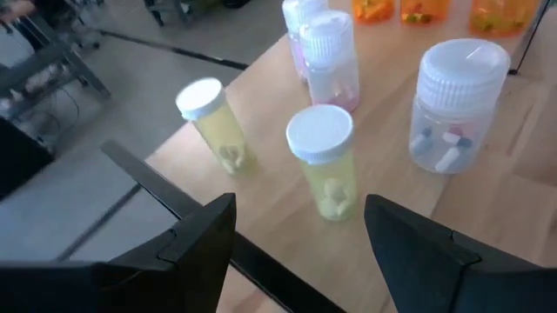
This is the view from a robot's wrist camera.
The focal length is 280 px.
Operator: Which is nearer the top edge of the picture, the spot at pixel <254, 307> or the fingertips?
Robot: the fingertips
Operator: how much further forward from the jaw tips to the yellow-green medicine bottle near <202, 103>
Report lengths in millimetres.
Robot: 52 millimetres
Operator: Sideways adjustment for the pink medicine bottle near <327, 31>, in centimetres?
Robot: right by 1.7 centimetres
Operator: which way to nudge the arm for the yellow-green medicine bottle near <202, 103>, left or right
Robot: left
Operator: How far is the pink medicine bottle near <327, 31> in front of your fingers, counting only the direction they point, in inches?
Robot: 3.1 inches
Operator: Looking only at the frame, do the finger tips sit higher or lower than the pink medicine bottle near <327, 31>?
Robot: lower
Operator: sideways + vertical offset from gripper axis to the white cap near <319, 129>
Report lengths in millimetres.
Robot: right by 5 millimetres, then up by 28 millimetres
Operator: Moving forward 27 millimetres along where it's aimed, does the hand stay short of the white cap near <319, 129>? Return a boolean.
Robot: false
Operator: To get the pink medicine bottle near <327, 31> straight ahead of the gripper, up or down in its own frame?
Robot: up
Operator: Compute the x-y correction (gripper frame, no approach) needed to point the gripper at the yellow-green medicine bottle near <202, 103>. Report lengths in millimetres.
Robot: left by 51 millimetres, then up by 33 millimetres
